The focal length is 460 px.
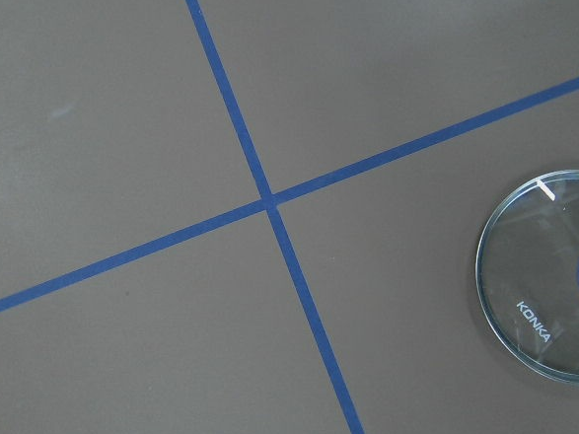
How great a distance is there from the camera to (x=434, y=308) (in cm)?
38.2

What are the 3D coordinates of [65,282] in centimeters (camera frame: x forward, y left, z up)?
(39.0, 19.1, -5.6)

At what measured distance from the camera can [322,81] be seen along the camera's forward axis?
0.40 meters

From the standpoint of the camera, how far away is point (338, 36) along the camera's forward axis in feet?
1.33

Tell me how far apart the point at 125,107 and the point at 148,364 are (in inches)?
8.77

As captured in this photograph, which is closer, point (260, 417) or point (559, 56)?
point (260, 417)

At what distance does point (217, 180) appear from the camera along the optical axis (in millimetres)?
395

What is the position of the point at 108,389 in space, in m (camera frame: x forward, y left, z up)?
(0.381, 0.151, -0.143)

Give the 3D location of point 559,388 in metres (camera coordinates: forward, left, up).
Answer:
(0.374, -0.220, -0.139)

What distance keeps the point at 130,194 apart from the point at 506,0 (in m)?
0.37

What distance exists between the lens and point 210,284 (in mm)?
387

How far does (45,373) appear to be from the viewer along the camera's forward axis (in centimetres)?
38.3

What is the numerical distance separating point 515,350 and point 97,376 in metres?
0.34

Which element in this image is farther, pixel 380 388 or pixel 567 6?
pixel 567 6

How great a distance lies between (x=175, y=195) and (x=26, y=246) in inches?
5.33

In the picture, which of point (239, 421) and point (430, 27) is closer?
point (239, 421)

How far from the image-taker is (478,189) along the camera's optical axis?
39.0 centimetres

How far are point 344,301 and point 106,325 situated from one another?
20.2cm

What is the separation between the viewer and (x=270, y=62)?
404 millimetres

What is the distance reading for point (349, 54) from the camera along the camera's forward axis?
15.90 inches

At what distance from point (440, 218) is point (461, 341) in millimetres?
103
